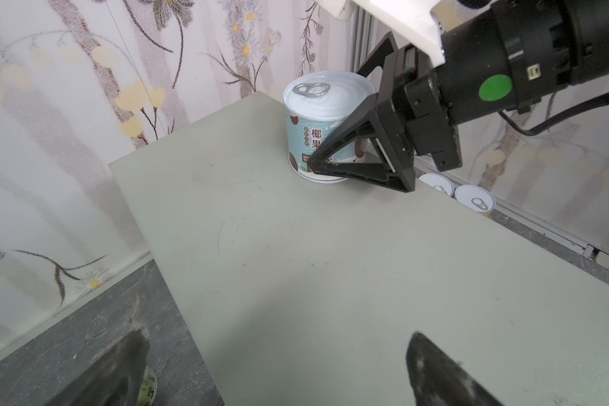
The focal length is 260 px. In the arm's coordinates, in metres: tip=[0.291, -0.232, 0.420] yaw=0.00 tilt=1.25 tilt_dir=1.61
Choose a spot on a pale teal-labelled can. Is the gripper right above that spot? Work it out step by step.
Pale teal-labelled can: pixel (322, 95)
Where the gripper would land: (285, 386)
Error right in the image ~ 0.041 m
Error up in the image ~ 0.171 m
Image right, in the arm's axes = (cos(yaw), sin(yaw)) = (cos(0.00), sin(0.00)) = (1.000, 0.000)
Image up, in the arm's axes = (-sin(yaw), cos(yaw)) = (0.000, 1.000)
Move = error right * image right + error up * image up = 0.041 * (1.000, 0.000) + 0.171 * (0.000, 1.000) = (0.041, 0.171) m
New position = tip + move = (0.291, -0.232) + (0.041, 0.171) = (0.332, -0.061) m
Distance to move = sqrt(0.041**2 + 0.171**2) = 0.176 m
Lined up (within 0.02 m)? 0.176 >= 0.02, so no
